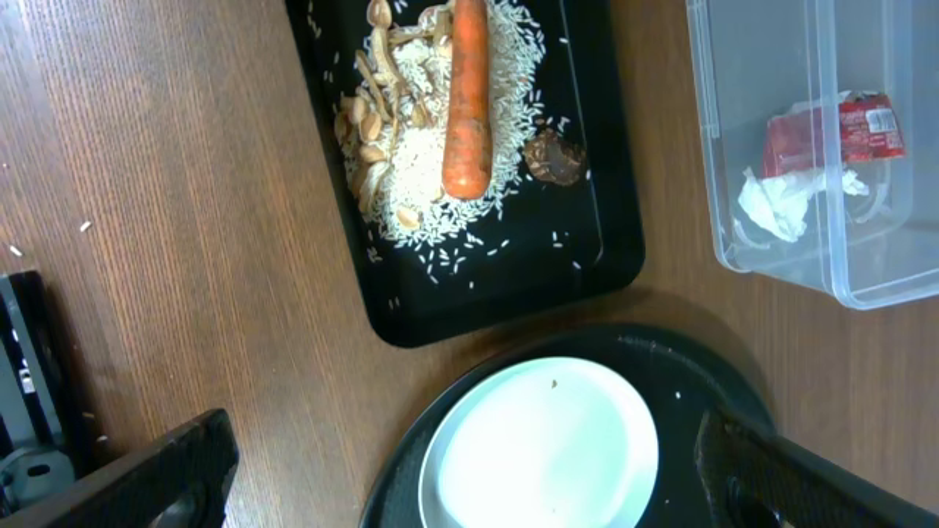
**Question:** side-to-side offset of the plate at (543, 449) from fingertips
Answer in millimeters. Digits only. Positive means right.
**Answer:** 56

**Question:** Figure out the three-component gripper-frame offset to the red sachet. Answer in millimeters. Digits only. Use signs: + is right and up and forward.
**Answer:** (303, 7, 295)

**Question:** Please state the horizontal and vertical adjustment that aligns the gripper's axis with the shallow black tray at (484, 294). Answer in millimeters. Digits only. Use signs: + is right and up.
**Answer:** (10, -94)

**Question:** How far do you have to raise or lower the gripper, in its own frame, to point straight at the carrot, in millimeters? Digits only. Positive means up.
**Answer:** 36

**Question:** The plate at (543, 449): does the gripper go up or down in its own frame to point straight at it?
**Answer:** down

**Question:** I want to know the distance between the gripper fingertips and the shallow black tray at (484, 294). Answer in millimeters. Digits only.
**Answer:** 242

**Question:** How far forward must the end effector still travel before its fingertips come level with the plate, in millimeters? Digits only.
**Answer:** 195

